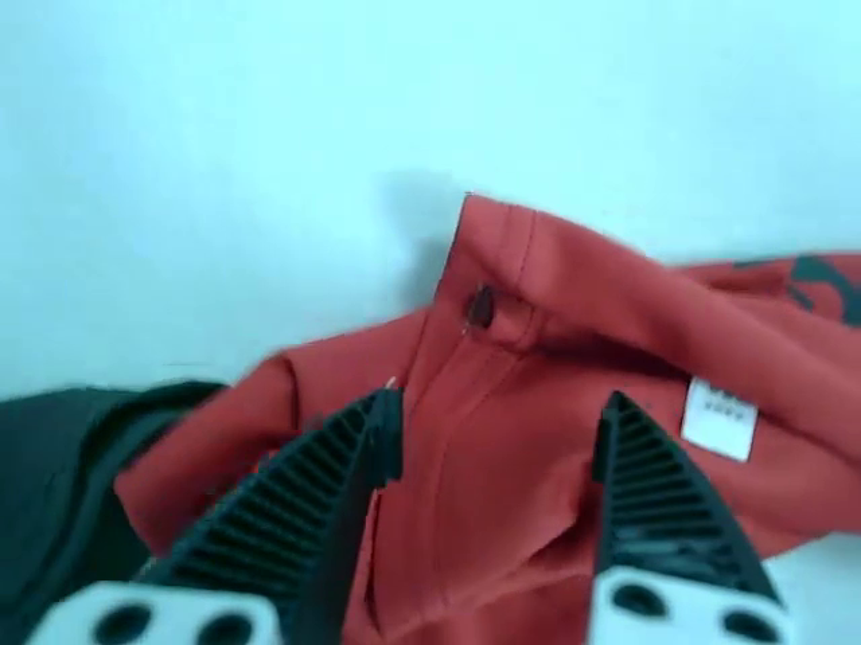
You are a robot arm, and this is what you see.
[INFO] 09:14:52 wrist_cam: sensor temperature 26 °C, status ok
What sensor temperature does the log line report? 26 °C
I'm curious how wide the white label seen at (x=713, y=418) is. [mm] 19 mm.
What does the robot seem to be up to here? It seems to be handling a piece of clothing or cloth, perhaps to pick it up or fold it.
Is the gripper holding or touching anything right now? Its open fingers are at a piece of red fabric, but it doesn't clearly have a grip on it.
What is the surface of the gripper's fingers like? Dark with ridges
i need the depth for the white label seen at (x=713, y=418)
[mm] 158 mm.
